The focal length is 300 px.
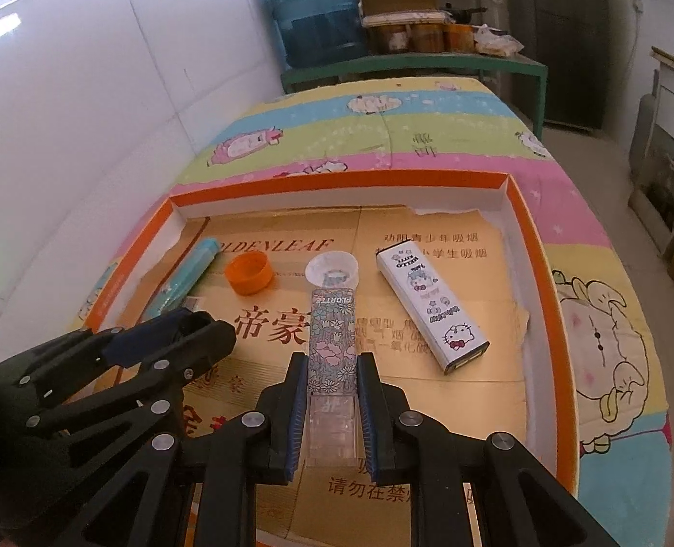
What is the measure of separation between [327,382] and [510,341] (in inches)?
3.81

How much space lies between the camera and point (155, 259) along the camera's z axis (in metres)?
0.241

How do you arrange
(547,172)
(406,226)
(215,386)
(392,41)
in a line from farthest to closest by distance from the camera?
(392,41)
(547,172)
(406,226)
(215,386)

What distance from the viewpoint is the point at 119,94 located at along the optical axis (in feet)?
0.886

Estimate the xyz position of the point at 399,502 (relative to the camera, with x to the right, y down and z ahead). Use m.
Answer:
(0.027, 0.098, 0.098)

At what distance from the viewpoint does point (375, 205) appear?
0.224 metres

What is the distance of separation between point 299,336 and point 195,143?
0.445m

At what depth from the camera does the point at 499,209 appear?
7.50 inches

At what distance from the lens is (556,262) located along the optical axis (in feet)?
0.533

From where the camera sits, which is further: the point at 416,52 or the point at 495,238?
the point at 416,52

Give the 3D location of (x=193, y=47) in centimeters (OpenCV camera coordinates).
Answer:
(-26.4, -42.3, 38.8)

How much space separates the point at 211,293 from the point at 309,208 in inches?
4.06

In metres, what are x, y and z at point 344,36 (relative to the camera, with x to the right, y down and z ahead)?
(0.024, -0.713, 0.689)

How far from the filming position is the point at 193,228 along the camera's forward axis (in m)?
0.267

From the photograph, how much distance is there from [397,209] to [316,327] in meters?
0.126

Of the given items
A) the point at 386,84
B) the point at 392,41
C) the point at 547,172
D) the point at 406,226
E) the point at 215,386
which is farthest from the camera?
the point at 392,41

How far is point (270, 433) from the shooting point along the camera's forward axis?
0.247 ft

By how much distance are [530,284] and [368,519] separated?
14.5 cm

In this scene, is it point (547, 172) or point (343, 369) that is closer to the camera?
point (343, 369)

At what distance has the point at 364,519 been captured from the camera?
0.313 ft

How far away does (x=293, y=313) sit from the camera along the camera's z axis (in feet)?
0.558

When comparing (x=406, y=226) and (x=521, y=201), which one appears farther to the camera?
(x=406, y=226)

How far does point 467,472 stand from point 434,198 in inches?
7.25
